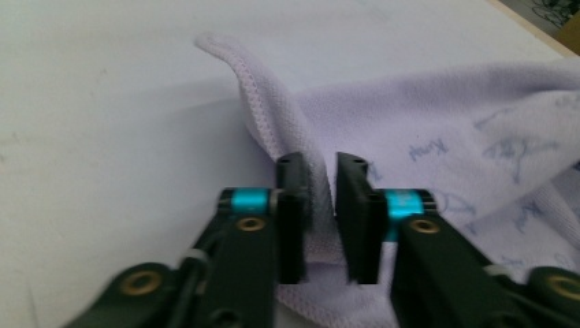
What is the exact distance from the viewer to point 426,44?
26.4 centimetres

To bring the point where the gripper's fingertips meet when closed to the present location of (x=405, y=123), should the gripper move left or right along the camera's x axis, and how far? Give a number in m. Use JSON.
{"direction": "right", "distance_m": 0.059}

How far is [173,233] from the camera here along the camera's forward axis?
11.6 cm

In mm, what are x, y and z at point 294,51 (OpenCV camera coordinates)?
(4, -78, 208)

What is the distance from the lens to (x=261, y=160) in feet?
0.482

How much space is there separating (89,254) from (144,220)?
21 millimetres

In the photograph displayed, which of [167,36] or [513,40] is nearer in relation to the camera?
[167,36]

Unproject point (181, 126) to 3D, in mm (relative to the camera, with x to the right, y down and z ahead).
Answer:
(-54, -18, 147)

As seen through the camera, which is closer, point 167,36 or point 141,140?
point 141,140

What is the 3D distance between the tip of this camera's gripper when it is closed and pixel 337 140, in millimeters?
50

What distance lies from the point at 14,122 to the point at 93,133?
0.032 m

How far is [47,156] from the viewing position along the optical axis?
0.402ft

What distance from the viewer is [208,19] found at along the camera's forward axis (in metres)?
0.206

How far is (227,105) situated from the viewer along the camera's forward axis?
0.163m

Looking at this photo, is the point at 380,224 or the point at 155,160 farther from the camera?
the point at 155,160

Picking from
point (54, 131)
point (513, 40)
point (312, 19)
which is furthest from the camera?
point (513, 40)

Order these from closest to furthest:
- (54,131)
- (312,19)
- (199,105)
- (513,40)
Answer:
(54,131), (199,105), (312,19), (513,40)

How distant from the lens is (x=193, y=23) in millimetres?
199

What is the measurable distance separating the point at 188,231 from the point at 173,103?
0.072 metres

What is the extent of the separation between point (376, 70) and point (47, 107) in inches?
7.86

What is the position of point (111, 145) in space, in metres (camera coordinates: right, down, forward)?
(-0.080, -0.008, 0.132)

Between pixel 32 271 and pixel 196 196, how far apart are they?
59mm

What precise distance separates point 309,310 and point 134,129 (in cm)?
11.2

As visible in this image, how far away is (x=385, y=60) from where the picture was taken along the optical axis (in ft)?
0.751

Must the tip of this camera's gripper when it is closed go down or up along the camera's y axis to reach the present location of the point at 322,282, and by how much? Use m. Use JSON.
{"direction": "down", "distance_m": 0.033}

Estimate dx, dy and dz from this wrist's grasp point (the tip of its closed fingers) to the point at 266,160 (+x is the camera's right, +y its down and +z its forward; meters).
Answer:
(-0.022, -0.008, 0.035)

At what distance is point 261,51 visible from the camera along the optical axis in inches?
7.83
